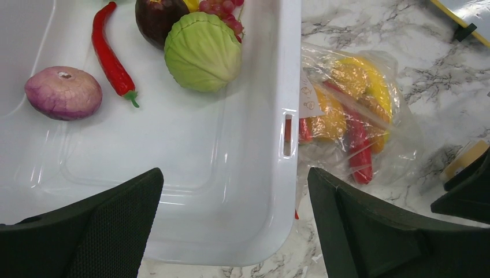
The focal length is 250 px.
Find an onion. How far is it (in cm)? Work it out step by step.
Location: (63, 91)
Opposite edges: (63, 66), (63, 120)
Span in the image = 120 − 66 = 54 px
Physical span ≈ 6.5 cm
Depth = focal length × physical span / span in the image = 250 × 6.5 / 54 = 30.1 cm
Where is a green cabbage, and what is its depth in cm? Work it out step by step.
Location: (203, 46)
Opposite edges: (179, 20), (225, 85)
Span in the image = √((225 − 179)² + (85 − 20)²) = 80 px
Physical span ≈ 9.1 cm
Depth = focal length × physical span / span in the image = 250 × 9.1 / 80 = 28.4 cm
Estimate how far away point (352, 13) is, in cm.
45.8
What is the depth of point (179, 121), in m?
0.353
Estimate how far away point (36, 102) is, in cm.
27.3
